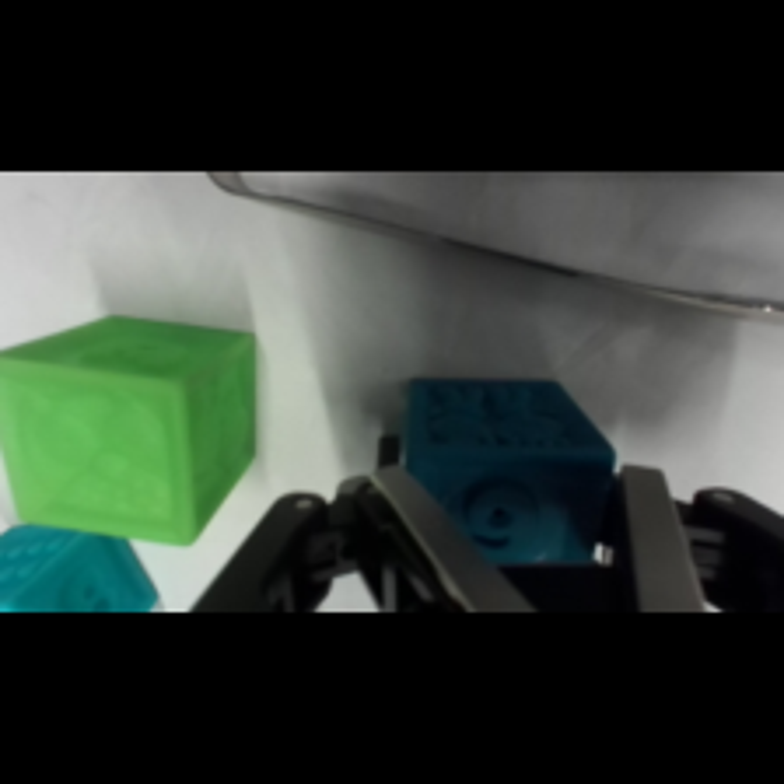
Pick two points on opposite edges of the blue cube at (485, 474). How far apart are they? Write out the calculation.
Physical span ≈ 5.1 cm
Opposite edges: (411, 474), (610, 474)
Apparent span = 610 − 411 = 199 px
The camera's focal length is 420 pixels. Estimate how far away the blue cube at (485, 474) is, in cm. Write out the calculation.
Depth = focal length × physical span ÷ apparent span = 420 × 5.1 ÷ 199 = 10.8 cm
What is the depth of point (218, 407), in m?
0.132
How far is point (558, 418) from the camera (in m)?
0.125
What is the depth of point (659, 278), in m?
0.137
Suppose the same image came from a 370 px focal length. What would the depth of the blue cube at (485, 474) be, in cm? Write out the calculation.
Depth = focal length × physical span ÷ apparent span = 370 × 5.1 ÷ 199 = 9.5 cm
